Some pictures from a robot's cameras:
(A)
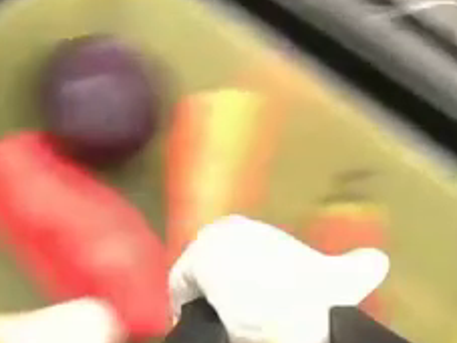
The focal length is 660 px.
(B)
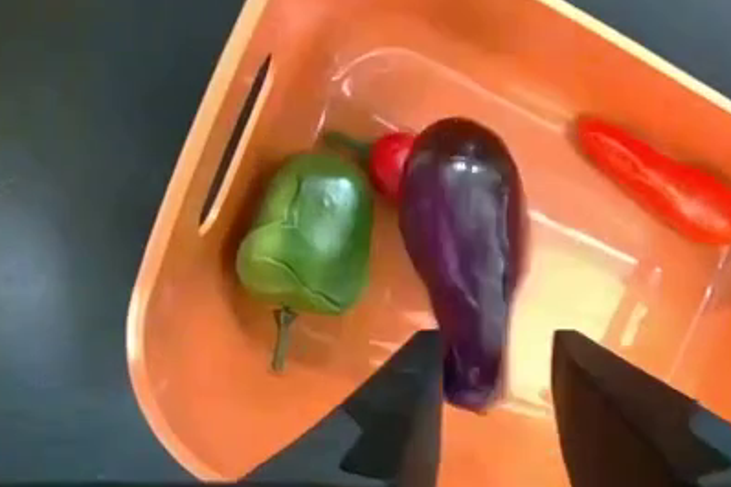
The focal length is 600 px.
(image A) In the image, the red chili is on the left.
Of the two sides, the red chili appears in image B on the right.
